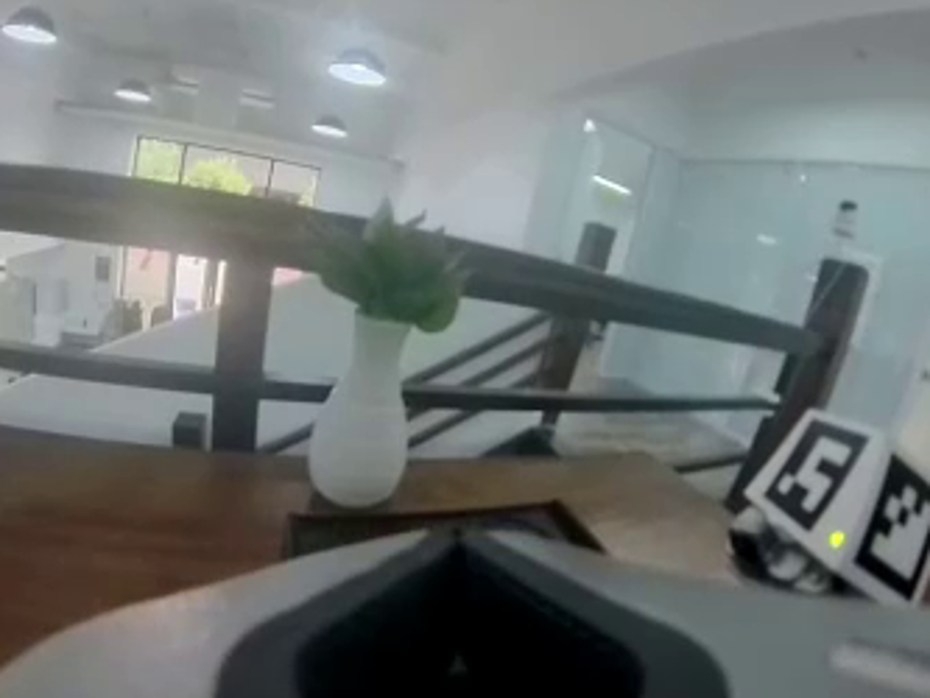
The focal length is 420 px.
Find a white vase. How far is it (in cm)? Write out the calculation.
Pixel: (356, 445)
Endpoints: (322, 411), (403, 411)
Size in the image = 403 − 322 = 81 px
Actual size ≈ 7.9 cm
Depth = focal length × actual size / size in the image = 420 × 7.9 / 81 = 41.0 cm
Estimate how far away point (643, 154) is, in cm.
370.6
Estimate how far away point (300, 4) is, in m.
3.797
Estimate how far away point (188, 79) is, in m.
4.495
